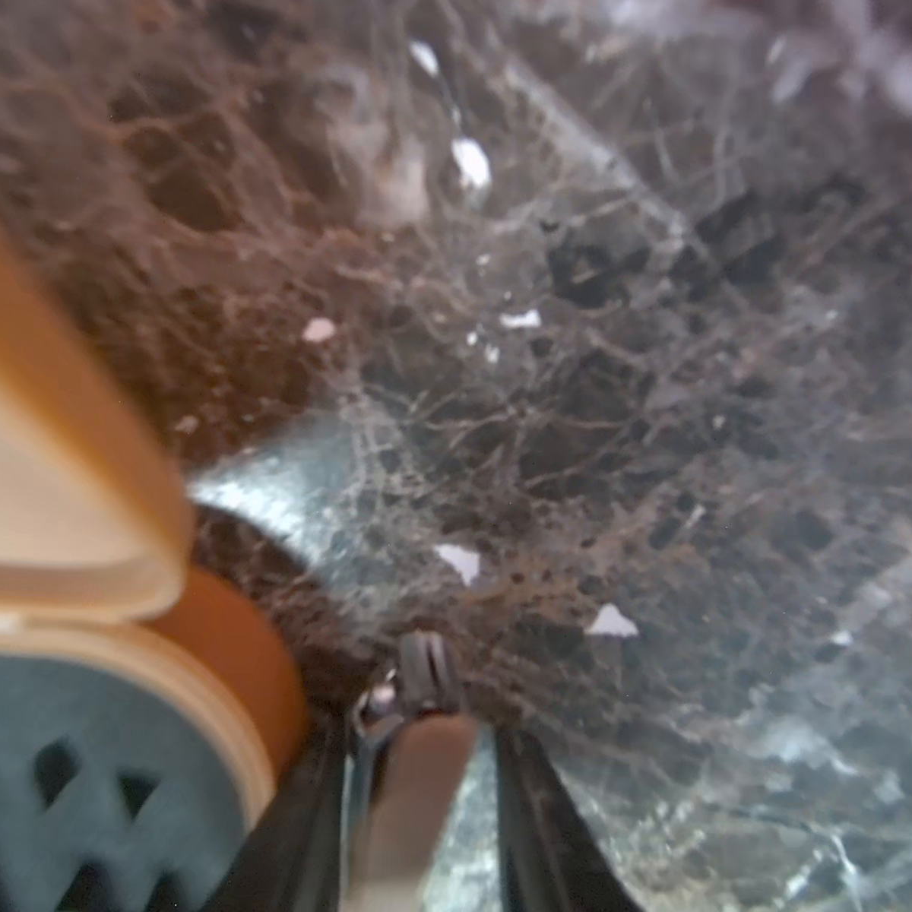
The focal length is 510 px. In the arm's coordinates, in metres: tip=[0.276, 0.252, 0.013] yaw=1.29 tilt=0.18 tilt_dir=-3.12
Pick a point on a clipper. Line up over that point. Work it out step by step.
Clipper: at (407, 790)
Spot straight below the gripper: (419, 760)
Gap right in the picture: about -0.002 m
Gap up in the picture: about 0.006 m (measured parallel to the ground, though from here the point appears below the landing spot)
Picture right, in the arm's axes = (cos(yaw), sin(yaw)) = (cos(1.29), sin(1.29)) = (0.277, 0.961)
Picture up, in the arm's axes = (-sin(yaw), cos(yaw)) = (-0.961, 0.277)
Move = gap right * picture right + gap up * picture up = -0.002 * (0.277, 0.961) + 0.006 * (-0.961, 0.277) = (-0.006, 0.000) m
Target = tip + move = (0.276, 0.252) + (-0.006, 0.000) = (0.270, 0.252) m
Length of the move = sqrt((-0.006)^2 + 0.000^2) = 0.006 m
Lined up already (within 0.02 m)? 0.006 < 0.02, so yes
